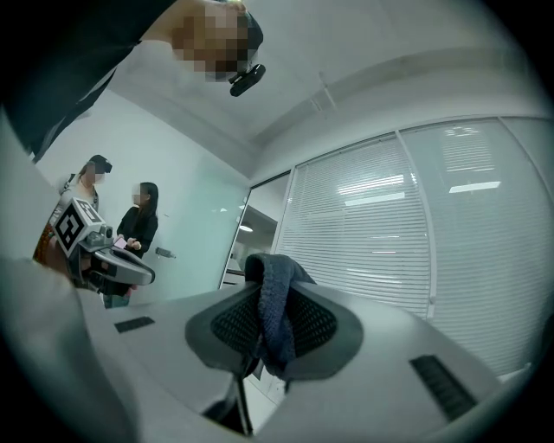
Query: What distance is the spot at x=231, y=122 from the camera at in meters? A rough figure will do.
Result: 2.0
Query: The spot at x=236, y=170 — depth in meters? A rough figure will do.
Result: 2.0
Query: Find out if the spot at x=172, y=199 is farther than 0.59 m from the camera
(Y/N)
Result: Y
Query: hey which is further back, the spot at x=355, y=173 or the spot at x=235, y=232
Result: spot at x=235, y=232
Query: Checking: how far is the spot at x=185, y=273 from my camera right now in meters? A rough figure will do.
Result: 1.3
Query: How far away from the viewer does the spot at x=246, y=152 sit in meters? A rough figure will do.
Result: 2.2
